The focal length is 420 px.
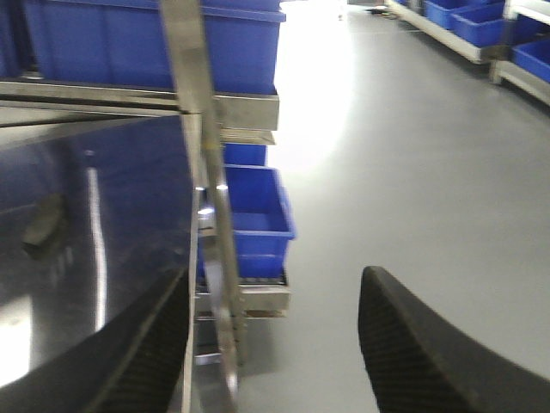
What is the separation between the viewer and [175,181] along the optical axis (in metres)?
0.591

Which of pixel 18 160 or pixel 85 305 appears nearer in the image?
pixel 85 305

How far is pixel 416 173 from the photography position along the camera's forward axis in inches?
79.57

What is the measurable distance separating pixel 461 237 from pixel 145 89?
1323 millimetres

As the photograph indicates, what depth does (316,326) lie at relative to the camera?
1326mm

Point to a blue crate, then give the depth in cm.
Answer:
(253, 211), 153.2 cm

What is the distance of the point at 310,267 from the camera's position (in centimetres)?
153.4

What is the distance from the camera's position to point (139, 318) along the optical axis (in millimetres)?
89

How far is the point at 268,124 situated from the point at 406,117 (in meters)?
1.852

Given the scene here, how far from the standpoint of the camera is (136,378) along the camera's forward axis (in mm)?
77

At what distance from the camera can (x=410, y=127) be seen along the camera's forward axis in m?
2.414

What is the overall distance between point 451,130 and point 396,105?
0.412 m

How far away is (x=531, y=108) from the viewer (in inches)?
101.22

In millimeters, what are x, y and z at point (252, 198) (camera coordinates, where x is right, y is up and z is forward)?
(-82, -16, 1503)

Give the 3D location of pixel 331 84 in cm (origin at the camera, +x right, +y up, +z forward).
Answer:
(38.7, 75.9, 298.2)

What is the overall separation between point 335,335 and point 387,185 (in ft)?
2.823

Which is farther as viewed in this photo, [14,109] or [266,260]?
[266,260]

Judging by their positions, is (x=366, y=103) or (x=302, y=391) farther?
(x=366, y=103)
